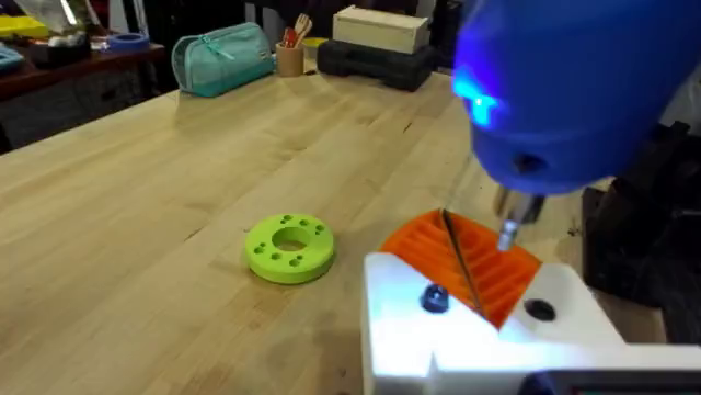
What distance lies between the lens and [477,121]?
91 millimetres

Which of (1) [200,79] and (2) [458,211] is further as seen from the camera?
(1) [200,79]

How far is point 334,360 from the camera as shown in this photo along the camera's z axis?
0.312 m

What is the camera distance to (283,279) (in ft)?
1.194

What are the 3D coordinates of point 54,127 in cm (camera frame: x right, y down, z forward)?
(-162.7, -40.9, 221.2)

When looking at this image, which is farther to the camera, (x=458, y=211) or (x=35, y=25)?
(x=35, y=25)

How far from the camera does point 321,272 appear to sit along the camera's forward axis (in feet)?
1.245

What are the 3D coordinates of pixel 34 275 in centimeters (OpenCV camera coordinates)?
(-28.2, 6.7, 35.9)

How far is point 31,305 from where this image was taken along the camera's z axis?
13.10 inches

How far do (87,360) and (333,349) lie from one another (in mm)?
185

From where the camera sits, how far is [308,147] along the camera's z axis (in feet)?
1.948

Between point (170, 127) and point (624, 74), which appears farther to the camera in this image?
point (170, 127)

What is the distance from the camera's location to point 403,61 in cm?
80.8

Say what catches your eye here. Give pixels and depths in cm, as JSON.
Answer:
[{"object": "screwdriver", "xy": [570, 88], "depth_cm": 7.4}]

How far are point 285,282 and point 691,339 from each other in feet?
1.178

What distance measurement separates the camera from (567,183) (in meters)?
0.089

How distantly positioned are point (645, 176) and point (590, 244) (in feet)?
0.312

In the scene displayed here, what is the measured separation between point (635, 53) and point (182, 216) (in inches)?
17.41
